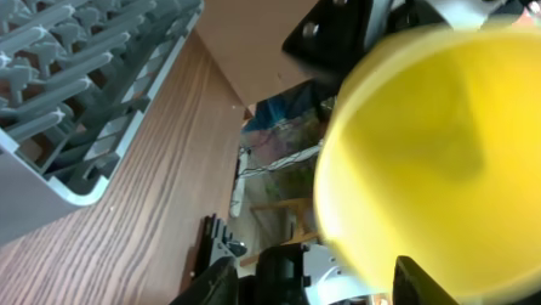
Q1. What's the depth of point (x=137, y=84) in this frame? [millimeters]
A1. 465mm

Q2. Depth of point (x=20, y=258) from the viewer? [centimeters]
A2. 36.3cm

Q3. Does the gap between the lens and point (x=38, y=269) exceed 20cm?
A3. Yes

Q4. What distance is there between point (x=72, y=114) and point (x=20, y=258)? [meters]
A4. 0.149m

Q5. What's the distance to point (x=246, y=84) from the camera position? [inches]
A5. 37.4in

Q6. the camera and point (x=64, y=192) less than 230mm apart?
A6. No

